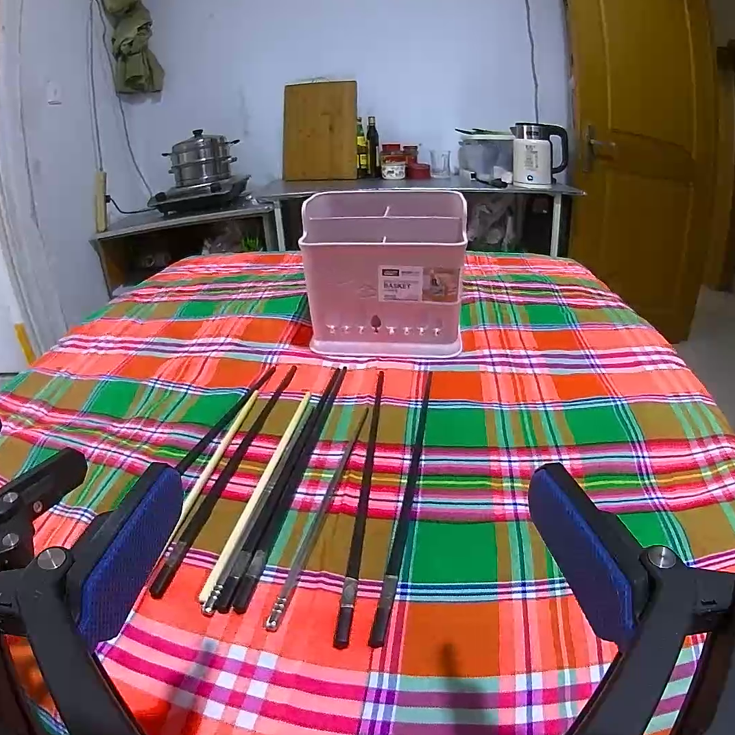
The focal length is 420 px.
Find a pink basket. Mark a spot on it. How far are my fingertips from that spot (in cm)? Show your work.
Where the fingertips would meet: pixel (355, 465), depth ≈ 12.9 cm
Pink basket: pixel (383, 255), depth ≈ 35.0 cm
Ahead = object depth - fingertip depth = 35.0 - 12.9 = 22.1 cm
Right of the fingertips ≈ 2.6 cm
Down from the fingertips ≈ -11.6 cm
Straight-line distance = √(ahead² + right² + down²) = √(22.1² + 2.6² + (-11.6)²) = 25.1 cm
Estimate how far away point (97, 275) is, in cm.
142.7
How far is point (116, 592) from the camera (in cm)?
6.3
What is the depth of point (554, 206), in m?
1.347
